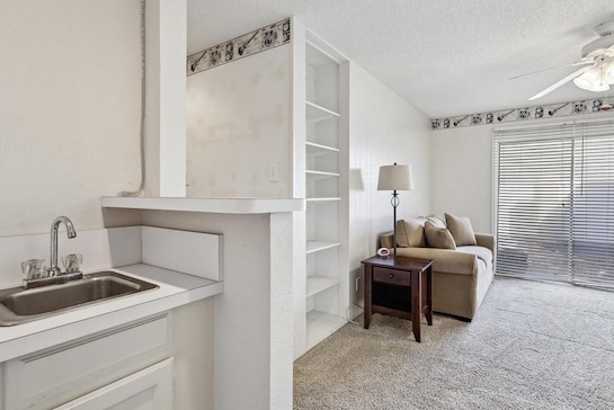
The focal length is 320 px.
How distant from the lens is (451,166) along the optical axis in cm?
476

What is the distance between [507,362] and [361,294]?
4.02 ft

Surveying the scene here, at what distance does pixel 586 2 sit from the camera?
1.85 m

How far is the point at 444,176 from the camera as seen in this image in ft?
15.8

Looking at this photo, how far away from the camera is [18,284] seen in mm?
1168

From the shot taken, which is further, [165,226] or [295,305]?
[295,305]

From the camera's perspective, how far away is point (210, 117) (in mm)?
2735

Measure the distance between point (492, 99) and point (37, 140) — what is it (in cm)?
437

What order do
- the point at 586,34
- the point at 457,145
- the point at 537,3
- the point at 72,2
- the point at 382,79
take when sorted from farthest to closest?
the point at 457,145, the point at 382,79, the point at 586,34, the point at 537,3, the point at 72,2

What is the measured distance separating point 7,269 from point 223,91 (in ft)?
6.22

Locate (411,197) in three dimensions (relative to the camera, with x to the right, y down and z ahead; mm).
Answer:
(1383, -99, 4197)

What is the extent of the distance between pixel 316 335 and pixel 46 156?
2.03 m

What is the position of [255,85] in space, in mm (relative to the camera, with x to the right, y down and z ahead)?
(-387, -902, 2403)

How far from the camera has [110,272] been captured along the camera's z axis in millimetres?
1321

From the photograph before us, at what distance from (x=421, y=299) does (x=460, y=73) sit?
216 centimetres

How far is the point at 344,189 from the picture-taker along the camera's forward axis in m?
2.79

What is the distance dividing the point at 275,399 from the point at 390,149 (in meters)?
3.03

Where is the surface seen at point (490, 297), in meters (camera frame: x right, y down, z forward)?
(2.01, 1.01, 3.49)

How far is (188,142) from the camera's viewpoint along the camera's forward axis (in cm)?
292

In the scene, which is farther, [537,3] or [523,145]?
[523,145]

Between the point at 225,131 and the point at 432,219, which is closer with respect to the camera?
the point at 225,131

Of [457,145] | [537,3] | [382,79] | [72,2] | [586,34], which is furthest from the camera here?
[457,145]

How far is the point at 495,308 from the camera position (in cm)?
317
